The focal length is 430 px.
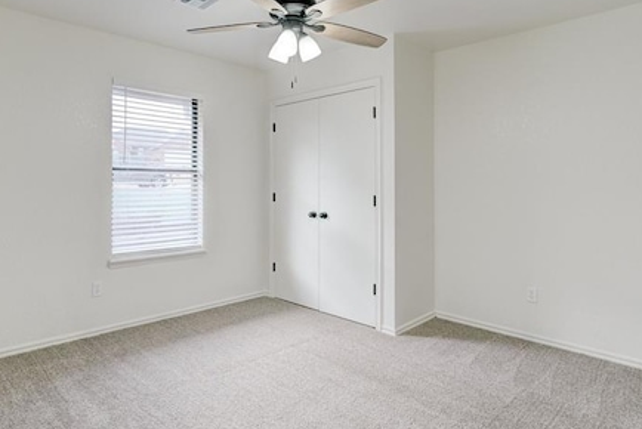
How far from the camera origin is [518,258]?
12.7 feet

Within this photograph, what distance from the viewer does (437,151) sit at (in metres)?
4.22

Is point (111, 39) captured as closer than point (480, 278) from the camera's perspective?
Yes

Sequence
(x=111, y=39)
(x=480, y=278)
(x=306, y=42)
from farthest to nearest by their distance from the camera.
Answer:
(x=480, y=278) → (x=111, y=39) → (x=306, y=42)

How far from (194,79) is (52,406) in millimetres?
2902

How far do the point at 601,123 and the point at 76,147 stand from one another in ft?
13.0

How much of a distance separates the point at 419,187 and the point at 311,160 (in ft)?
3.42

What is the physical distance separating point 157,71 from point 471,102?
9.23 feet

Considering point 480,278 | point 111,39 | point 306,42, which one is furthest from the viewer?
point 480,278

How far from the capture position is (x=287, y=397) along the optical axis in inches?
103

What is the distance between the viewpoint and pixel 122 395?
2485mm

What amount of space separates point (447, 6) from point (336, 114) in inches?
52.4

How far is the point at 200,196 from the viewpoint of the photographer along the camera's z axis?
13.5 ft

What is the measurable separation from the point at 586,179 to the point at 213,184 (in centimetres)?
309

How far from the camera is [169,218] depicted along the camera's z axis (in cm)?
388

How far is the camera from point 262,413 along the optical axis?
7.95 ft

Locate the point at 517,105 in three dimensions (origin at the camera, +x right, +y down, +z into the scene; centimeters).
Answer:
(158, -91, 376)

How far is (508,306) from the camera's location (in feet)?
12.9

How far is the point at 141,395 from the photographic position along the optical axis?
8.22 feet

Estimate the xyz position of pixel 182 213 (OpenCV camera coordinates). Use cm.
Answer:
(-133, -1, 399)

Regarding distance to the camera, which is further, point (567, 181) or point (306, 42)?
point (567, 181)

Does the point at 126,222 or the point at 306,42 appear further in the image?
the point at 126,222

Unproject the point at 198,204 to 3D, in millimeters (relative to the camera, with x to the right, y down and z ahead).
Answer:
(-1209, -98, 4111)
